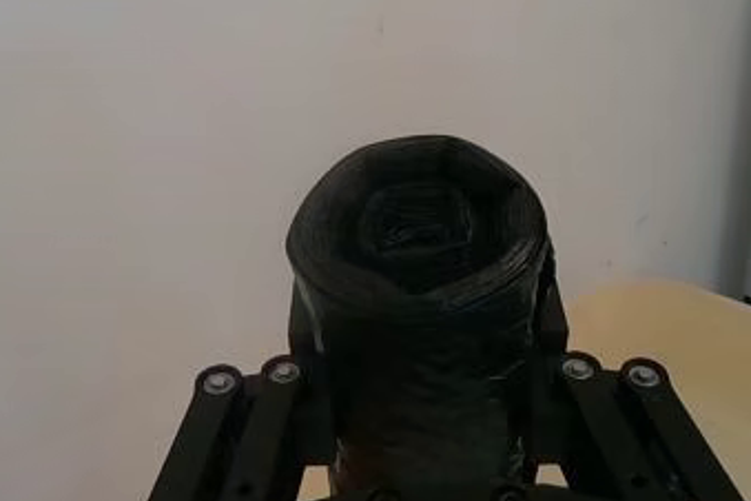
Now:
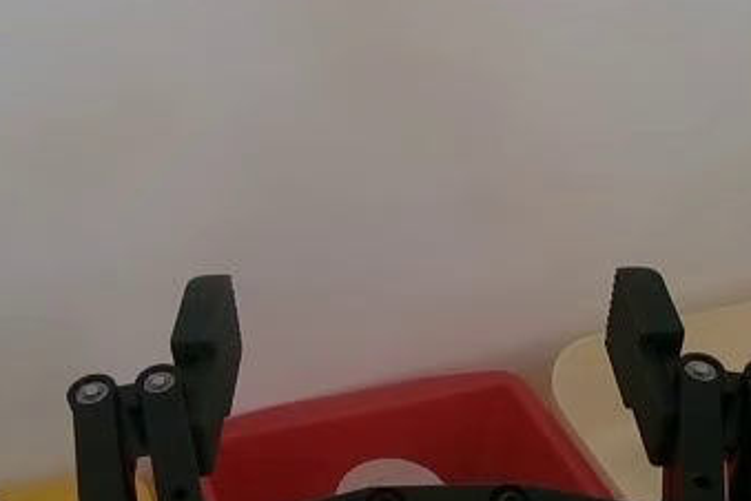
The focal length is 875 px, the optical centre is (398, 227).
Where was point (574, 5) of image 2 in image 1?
[64, 167]
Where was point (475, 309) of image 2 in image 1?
out of view
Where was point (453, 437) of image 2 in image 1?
out of view
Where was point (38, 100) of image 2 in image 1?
out of view
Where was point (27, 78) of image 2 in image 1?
out of view
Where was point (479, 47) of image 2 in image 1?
out of view
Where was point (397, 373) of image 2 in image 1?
out of view
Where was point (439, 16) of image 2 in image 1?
out of view
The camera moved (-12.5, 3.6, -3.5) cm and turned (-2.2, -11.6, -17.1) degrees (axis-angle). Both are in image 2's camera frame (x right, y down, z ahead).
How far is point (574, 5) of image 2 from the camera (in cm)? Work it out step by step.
Match in image 1: (64, 167)
Lens distortion: small
With the camera's turn undone = (64, 167) rotated by (2.2, 11.6, 17.1) degrees = (286, 72)
Disparity in x = 286 - 574 = -288 px
Pixels from centre = 286 - 398 = -112 px
Depth = (focal length · move right - pixels from centre · move ahead) / disparity = (875 · (-12.5) - (-112) · (-3.5)) / (-288) = (-10937.5 - 392) / (-288) = -11329.5 / (-288) = 39.3 cm
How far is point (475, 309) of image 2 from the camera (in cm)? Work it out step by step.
Match in image 1: out of view, so can't triangulate
Estimated depth ≈ 44.9 cm
